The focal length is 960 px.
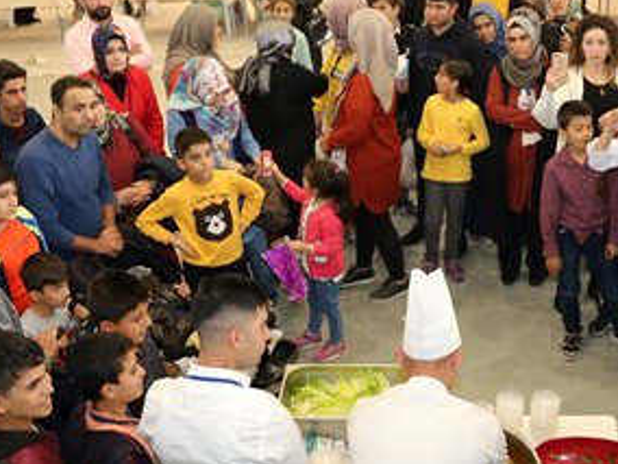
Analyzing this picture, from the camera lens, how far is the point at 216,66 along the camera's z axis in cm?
513

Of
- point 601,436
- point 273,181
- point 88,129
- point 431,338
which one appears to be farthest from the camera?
point 273,181

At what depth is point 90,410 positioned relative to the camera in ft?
9.27

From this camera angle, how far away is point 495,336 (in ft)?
17.0

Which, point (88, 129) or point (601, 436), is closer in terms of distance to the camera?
point (601, 436)

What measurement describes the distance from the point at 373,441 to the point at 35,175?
253cm

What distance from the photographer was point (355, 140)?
5415 mm

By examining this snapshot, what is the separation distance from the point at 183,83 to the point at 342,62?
1.07m

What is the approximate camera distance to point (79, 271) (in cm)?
434

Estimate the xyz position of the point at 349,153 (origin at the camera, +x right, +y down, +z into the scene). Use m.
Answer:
(0.23, -0.45, 5.51)

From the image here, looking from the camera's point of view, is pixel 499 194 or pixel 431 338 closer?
pixel 431 338

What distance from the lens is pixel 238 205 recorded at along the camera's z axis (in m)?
4.70

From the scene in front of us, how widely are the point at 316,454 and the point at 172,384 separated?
2.69 ft

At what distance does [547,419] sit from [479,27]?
2.99 meters

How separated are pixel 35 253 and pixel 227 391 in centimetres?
162

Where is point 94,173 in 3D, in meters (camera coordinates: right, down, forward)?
(-0.97, -0.27, 4.51)

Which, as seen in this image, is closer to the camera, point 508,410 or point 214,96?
point 508,410

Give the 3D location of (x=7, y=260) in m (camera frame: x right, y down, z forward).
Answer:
(-1.18, 0.11, 3.92)

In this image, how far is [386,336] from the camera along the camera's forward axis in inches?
208

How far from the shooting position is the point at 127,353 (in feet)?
9.12

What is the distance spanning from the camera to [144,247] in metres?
4.71

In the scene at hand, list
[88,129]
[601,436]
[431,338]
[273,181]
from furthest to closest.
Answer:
1. [273,181]
2. [88,129]
3. [601,436]
4. [431,338]

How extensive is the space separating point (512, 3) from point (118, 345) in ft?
16.7
